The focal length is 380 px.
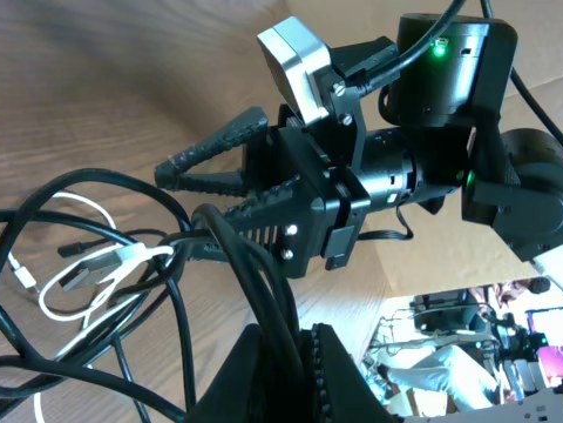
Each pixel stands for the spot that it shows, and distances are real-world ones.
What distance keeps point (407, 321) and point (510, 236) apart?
280.4cm

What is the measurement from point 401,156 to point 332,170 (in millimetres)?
60

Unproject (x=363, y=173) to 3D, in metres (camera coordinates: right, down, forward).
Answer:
(0.051, -0.024, 0.236)

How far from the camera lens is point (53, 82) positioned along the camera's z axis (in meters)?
0.381

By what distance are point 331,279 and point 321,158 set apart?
57.3 cm

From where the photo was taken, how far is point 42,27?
1.267 ft

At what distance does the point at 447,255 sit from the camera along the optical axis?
93.0 centimetres

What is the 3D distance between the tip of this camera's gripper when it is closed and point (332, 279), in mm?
687

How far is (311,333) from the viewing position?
3.52 inches

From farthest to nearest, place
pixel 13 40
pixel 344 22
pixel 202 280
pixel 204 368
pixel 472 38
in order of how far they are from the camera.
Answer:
pixel 344 22
pixel 202 280
pixel 204 368
pixel 13 40
pixel 472 38

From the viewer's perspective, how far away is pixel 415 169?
0.814 ft

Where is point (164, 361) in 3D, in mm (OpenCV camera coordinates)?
(-124, 159, 406)

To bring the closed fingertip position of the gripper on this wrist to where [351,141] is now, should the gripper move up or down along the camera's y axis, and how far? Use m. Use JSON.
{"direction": "up", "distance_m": 0.073}

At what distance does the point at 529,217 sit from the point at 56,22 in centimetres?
46.8

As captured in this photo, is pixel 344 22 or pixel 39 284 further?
pixel 344 22

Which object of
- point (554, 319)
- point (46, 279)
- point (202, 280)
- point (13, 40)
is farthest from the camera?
point (554, 319)

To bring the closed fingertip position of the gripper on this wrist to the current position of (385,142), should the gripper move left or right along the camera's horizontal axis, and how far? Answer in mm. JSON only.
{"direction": "right", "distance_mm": 66}

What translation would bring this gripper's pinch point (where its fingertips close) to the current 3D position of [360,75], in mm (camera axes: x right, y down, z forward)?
(39, -103, 99)

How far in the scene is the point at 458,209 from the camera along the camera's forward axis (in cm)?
88.8

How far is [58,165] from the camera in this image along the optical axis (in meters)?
0.365

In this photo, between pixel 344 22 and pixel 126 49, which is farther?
pixel 344 22

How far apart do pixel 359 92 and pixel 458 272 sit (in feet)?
2.840

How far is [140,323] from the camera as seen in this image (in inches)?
14.78

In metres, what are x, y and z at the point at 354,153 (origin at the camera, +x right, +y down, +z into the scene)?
(0.041, -0.032, 0.211)

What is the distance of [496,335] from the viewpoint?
7.720ft

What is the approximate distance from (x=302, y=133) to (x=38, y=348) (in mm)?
276

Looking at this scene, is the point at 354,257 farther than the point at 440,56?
Yes
